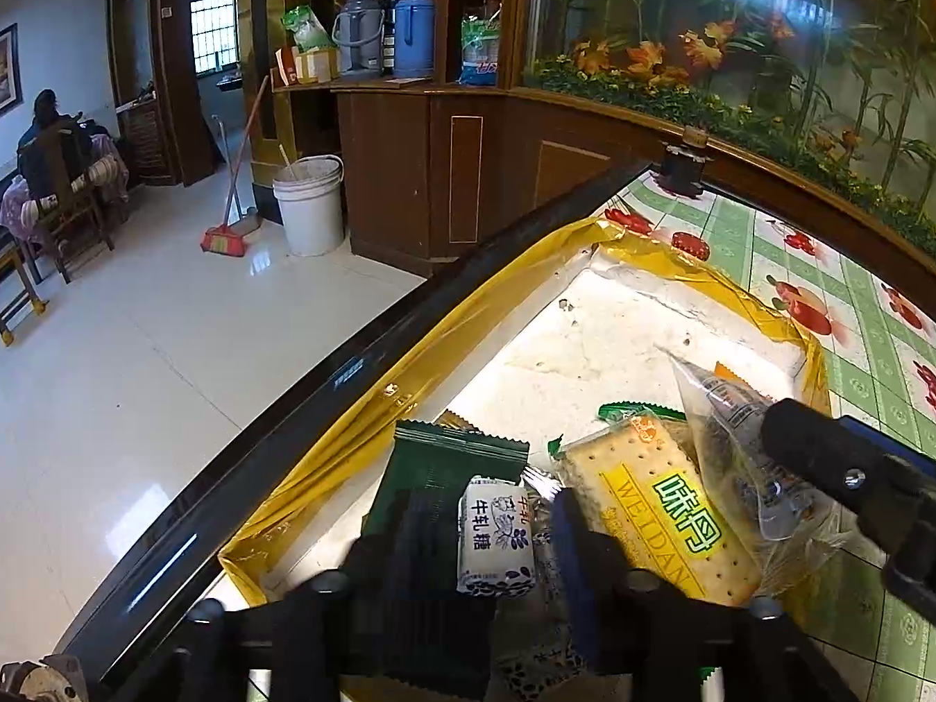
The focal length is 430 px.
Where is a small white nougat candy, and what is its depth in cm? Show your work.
Location: (495, 538)
Edges: (459, 536), (532, 537)
Size in the image = √((532 - 459)² + (537 - 536)²) = 73 px
True size ≈ 2.1 cm
Depth = focal length × true size / size in the image = 430 × 2.1 / 73 = 12.4 cm
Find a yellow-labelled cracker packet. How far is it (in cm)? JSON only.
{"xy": [658, 503], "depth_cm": 14.0}
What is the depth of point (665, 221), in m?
0.402
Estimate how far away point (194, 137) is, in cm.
237.6
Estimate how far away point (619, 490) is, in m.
0.144
